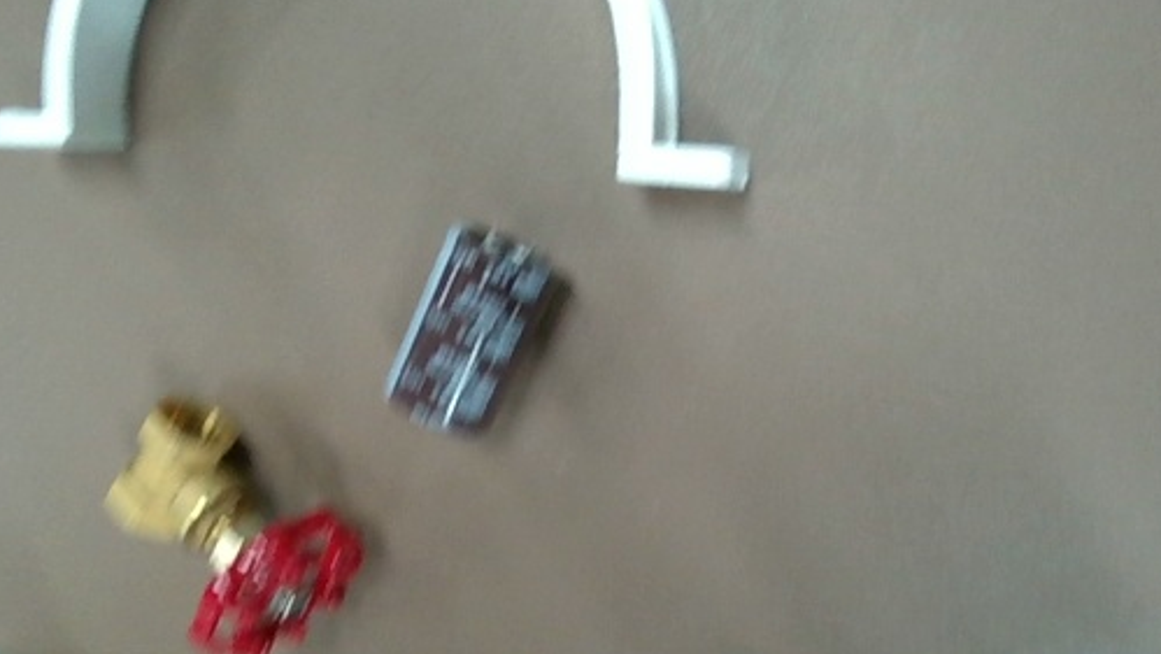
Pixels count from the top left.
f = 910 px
Which way, rightward or leftward in the camera's view, must the dark brown electrolytic capacitor be slid to knock into the red handwheel valve?
A) rightward
B) leftward
=> B) leftward
If the dark brown electrolytic capacitor stays put and the red handwheel valve is nudged so they touch, which way is the red handwheel valve nudged, left or right, as the camera sees it?
A) right
B) left
=> A) right
Using the usual image convention with the origin at the top-left corner, which has a smaller row index: the dark brown electrolytic capacitor or the red handwheel valve?
A) the red handwheel valve
B) the dark brown electrolytic capacitor
=> B) the dark brown electrolytic capacitor
